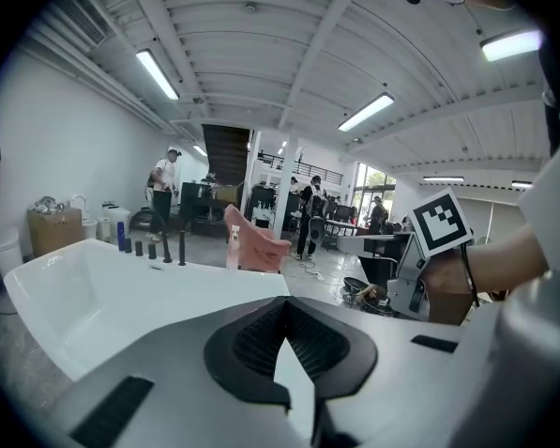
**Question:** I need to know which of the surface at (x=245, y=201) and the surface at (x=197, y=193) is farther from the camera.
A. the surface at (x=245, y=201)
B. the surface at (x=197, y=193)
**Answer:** A.

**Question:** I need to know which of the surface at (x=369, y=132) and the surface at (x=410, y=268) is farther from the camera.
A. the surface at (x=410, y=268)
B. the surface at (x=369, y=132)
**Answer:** B.

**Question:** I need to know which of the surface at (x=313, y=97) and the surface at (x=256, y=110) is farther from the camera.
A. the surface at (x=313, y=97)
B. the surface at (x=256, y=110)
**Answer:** B.

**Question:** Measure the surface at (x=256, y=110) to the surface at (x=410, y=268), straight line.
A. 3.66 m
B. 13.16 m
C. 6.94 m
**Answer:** A.

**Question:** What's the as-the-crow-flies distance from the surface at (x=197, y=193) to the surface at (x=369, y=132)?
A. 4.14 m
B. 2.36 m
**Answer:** A.

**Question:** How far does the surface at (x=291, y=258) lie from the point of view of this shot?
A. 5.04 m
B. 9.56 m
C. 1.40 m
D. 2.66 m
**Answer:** D.

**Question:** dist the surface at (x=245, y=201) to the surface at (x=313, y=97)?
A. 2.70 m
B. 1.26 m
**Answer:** A.

